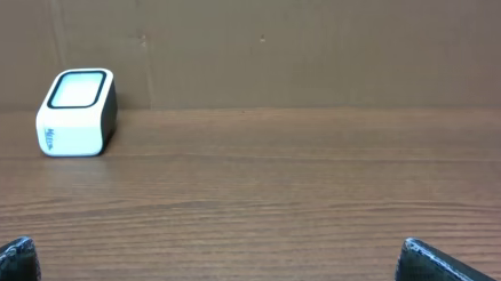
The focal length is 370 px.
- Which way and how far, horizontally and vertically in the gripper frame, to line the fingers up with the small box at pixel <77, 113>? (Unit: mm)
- 188 mm left and 124 mm down.
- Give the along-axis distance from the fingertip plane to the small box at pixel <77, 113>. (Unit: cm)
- ~38.5 cm.
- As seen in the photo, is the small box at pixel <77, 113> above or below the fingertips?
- Above.
